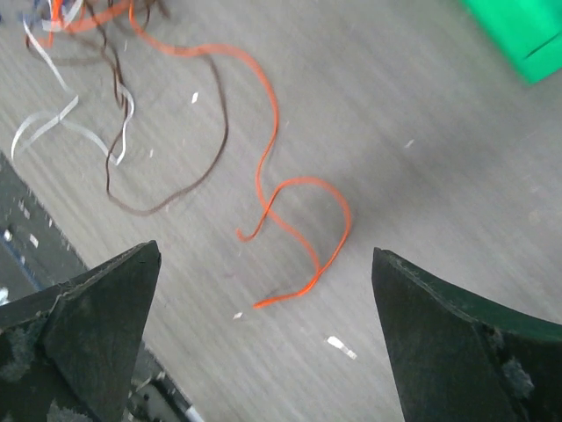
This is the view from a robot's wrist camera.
The green plastic divided bin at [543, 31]: how far in front of the fingers, along the direction the hand points?
Answer:
12.7 centimeters
Checking alignment with the green plastic divided bin: does the arm go left or right?
Answer:
right
